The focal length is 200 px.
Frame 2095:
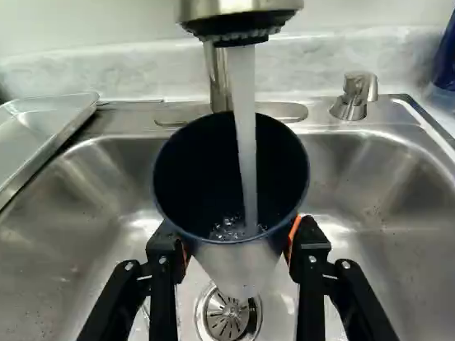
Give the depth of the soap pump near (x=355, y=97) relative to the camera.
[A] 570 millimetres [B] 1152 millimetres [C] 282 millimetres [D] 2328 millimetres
[C] 282 millimetres
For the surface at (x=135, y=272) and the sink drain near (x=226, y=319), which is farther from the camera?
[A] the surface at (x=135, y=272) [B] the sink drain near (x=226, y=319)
[B] the sink drain near (x=226, y=319)
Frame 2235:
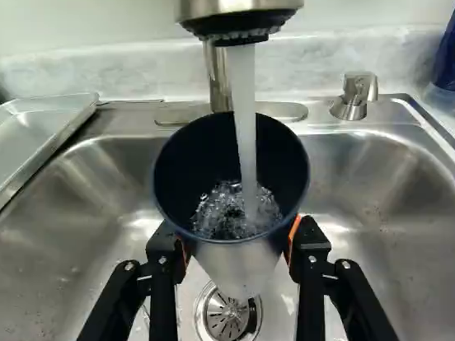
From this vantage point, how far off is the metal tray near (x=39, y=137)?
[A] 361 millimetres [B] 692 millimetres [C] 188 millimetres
[A] 361 millimetres
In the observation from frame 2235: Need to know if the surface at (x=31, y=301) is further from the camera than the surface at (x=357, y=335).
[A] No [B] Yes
[B] Yes
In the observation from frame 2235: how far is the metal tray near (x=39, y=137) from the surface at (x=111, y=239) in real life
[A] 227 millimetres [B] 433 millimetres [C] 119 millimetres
[A] 227 millimetres
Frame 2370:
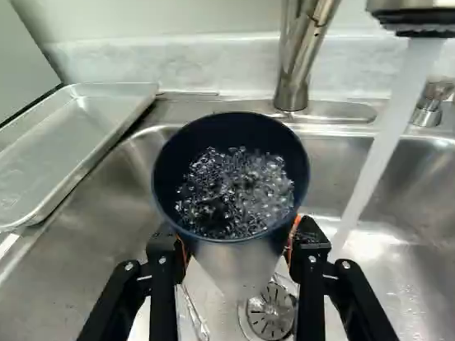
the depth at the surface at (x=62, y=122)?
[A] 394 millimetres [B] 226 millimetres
[A] 394 millimetres
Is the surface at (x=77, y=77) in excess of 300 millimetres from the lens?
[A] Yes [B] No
[A] Yes
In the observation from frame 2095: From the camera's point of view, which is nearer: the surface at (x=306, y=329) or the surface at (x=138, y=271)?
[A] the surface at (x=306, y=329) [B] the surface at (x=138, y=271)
[A] the surface at (x=306, y=329)
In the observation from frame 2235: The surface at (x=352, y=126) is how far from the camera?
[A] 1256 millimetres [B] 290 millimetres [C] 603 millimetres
[B] 290 millimetres
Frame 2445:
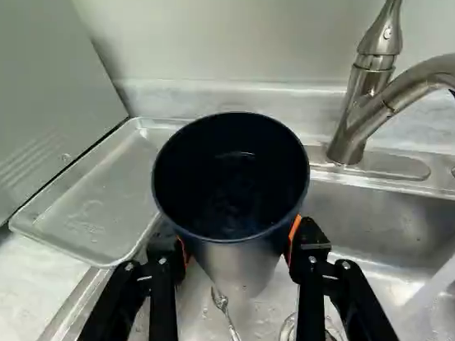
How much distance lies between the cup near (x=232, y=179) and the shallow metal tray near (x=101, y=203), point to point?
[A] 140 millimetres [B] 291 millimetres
[B] 291 millimetres
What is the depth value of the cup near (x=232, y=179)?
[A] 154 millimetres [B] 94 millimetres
[A] 154 millimetres
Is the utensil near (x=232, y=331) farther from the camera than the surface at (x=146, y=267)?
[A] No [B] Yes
[B] Yes
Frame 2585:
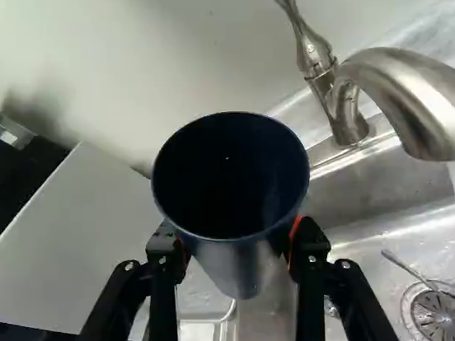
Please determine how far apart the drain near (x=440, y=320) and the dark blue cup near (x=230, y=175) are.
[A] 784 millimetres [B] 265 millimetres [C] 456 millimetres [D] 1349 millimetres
[C] 456 millimetres
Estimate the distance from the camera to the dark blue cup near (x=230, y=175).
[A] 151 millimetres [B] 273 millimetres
[A] 151 millimetres
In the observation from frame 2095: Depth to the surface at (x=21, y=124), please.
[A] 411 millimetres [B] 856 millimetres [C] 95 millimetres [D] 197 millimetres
[A] 411 millimetres
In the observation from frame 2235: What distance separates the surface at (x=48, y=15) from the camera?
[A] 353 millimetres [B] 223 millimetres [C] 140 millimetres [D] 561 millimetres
[A] 353 millimetres
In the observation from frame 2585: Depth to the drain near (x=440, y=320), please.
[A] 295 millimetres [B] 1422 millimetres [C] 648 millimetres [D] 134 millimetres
[A] 295 millimetres
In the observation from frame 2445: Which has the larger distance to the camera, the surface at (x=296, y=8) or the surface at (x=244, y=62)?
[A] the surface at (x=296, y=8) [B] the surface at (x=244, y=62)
[B] the surface at (x=244, y=62)
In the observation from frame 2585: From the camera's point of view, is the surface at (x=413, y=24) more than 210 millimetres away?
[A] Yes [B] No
[A] Yes
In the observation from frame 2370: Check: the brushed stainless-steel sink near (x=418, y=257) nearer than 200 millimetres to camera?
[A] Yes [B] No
[B] No
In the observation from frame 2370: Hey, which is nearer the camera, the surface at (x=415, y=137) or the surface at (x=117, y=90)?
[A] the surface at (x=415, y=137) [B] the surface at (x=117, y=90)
[A] the surface at (x=415, y=137)
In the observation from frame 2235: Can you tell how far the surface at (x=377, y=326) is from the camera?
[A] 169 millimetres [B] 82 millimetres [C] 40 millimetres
[B] 82 millimetres
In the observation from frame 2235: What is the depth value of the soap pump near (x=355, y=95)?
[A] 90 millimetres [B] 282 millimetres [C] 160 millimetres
[B] 282 millimetres
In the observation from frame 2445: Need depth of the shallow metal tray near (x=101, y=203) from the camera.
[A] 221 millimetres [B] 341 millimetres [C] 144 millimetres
[B] 341 millimetres
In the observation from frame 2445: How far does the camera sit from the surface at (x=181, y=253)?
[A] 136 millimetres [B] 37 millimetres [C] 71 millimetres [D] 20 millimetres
[A] 136 millimetres
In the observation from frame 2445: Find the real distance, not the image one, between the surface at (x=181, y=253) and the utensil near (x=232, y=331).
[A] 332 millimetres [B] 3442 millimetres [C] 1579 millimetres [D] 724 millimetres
[A] 332 millimetres
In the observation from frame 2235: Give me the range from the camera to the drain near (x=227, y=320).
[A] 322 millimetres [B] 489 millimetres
[A] 322 millimetres
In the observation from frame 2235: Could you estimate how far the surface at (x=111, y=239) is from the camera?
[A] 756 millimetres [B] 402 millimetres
[B] 402 millimetres
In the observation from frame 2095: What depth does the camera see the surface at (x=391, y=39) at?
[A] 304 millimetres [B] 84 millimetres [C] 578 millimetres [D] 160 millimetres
[A] 304 millimetres
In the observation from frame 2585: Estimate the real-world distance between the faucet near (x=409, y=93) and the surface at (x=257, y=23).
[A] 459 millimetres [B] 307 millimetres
[B] 307 millimetres
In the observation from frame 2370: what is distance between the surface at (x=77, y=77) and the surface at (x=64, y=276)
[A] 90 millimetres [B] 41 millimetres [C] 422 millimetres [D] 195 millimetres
[C] 422 millimetres
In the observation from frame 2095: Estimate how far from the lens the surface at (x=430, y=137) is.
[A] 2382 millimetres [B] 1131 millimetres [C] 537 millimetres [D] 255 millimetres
[D] 255 millimetres
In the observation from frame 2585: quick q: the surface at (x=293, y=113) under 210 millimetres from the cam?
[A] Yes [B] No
[B] No
